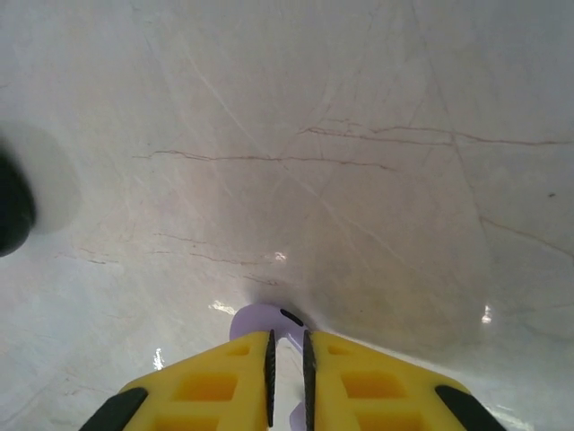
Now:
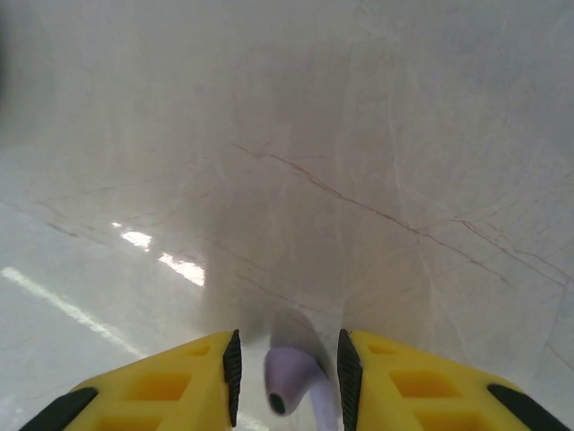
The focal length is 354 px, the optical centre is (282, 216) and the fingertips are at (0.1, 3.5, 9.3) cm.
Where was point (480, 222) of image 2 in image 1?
[323, 121]
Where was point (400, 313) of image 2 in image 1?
[316, 241]
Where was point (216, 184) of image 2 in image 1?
[143, 191]
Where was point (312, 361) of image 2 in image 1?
[278, 311]
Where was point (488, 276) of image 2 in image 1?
[367, 170]
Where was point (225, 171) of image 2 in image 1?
[141, 179]
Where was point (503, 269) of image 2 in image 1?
[376, 157]
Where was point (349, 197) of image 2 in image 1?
[216, 156]
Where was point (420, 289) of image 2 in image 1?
[316, 211]
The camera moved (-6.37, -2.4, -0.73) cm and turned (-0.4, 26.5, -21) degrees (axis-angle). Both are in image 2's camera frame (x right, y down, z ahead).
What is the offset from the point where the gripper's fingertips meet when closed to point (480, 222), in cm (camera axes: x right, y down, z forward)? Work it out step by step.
In image 1: (323, 121)
Lens distortion: small
Without the rotation = (323, 121) rotated by (0.4, -26.5, 21) degrees = (192, 106)
Disparity in x = 192 - 480 = -288 px
Pixels from centre = 192 - 282 = -90 px
Depth = (focal length * move right - pixels from centre * move ahead) / disparity = (354 * (-6.37) - (-90) * (-0.73)) / (-288) = (-2254.98 - 65.7) / (-288) = -2320.68 / (-288) = 8.1 cm
Right of the camera = (x - centre x) * depth / focal length = (480 - 282) * 8.1 / 354 = 4.5 cm
Down from the camera = (y - centre y) * depth / focal length = (222 - 216) * 8.1 / 354 = 0.1 cm
Offset = (right, down, depth) - fingertips = (4.5, 0.1, 8.1) - (0.1, 3.5, 9.3) = (4.4, -3.4, -1.2) cm
If I closed now, would that point be between the fingertips? no
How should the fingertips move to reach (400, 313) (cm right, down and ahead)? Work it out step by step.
In image 1: (316, 241)
Lens distortion: small
Without the rotation = (316, 241) rotated by (0.4, -26.5, 21) degrees = (138, 220)
Disparity in x = 138 - 400 = -262 px
Pixels from centre = 138 - 282 = -144 px
Depth = (focal length * move right - pixels from centre * move ahead) / disparity = (354 * (-6.37) - (-144) * (-0.73)) / (-262) = (-2254.98 - 105.12) / (-262) = -2360.1 / (-262) = 9.0 cm
Right of the camera = (x - centre x) * depth / focal length = (400 - 282) * 9.0 / 354 = 3.0 cm
Down from the camera = (y - centre y) * depth / focal length = (313 - 216) * 9.0 / 354 = 2.5 cm
Offset = (right, down, depth) - fingertips = (3.0, 2.5, 9.0) - (0.1, 3.5, 9.3) = (2.9, -1.0, -0.3) cm
If I closed now, would that point be between the fingertips? maybe
